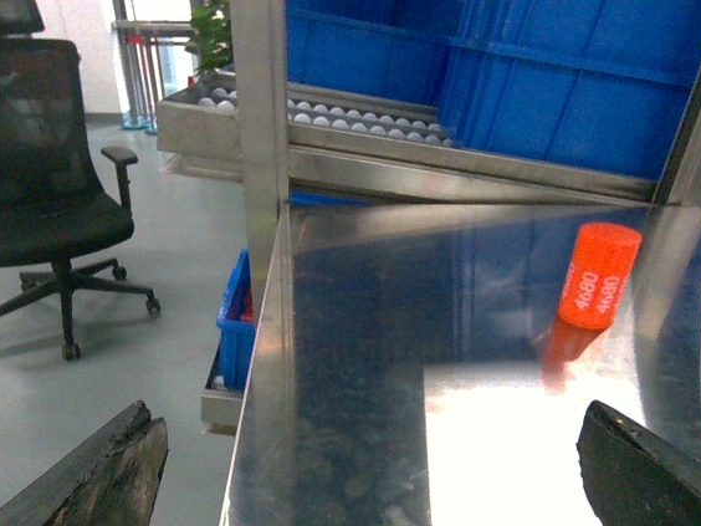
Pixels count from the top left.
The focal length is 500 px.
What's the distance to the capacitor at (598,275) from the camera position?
41.7 cm.
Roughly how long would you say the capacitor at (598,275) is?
9.4 cm.
